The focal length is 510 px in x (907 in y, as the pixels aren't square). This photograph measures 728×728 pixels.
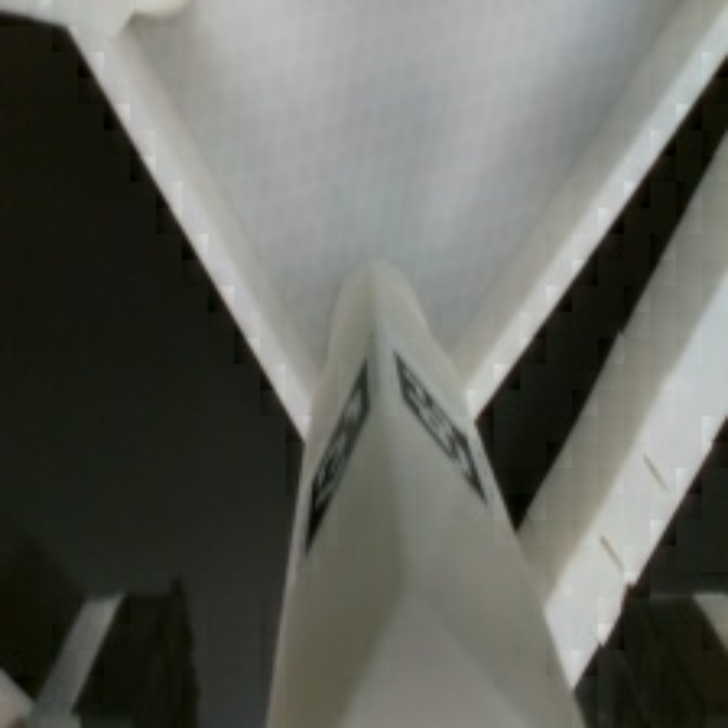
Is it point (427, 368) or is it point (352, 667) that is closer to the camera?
point (352, 667)

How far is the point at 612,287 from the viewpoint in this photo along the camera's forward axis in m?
0.183

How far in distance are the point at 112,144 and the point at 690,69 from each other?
0.176 m

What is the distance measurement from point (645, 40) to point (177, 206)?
0.150 meters

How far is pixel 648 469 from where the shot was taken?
0.162 metres

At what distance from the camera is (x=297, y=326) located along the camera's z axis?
0.179 meters

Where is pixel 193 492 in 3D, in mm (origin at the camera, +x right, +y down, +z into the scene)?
(-65, 28, 189)

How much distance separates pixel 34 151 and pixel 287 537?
113 mm

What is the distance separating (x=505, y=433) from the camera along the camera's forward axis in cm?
19.0

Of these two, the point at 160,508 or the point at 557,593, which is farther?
the point at 160,508

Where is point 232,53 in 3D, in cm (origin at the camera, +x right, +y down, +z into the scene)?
(-4.4, -5.5, 16.4)

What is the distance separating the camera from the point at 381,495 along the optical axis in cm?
6.6

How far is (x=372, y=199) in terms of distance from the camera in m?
0.173

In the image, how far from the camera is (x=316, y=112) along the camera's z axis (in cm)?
16.8

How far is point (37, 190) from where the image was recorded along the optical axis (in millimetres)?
170

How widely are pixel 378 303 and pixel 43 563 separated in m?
0.149

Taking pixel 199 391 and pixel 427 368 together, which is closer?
pixel 427 368

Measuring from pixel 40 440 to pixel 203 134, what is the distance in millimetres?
87

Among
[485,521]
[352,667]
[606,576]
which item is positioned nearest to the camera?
[352,667]

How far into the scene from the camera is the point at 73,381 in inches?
7.13

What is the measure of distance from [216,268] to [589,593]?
131mm

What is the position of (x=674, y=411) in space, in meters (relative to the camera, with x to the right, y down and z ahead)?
(0.094, 0.009, 0.159)

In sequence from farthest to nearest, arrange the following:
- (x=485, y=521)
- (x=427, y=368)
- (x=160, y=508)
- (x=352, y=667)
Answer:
(x=160, y=508), (x=427, y=368), (x=485, y=521), (x=352, y=667)
